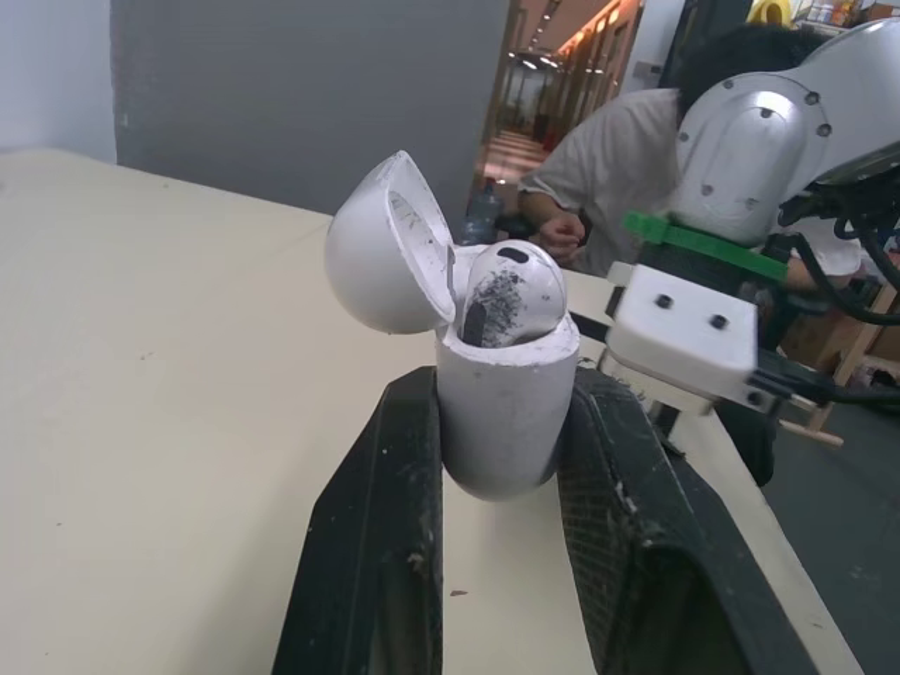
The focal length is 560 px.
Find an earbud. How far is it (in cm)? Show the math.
Pixel: (516, 284)
Edge pixels: (509, 344), (525, 242)
Size in the image = √((525 − 509)² + (344 − 242)²) = 103 px
Physical size ≈ 1.4 cm
Distance = focal length × physical size ÷ size in the image = 560 × 1.4 ÷ 103 = 7.6 cm
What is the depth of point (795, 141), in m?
0.215
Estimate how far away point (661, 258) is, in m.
0.245
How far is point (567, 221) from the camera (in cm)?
106.4
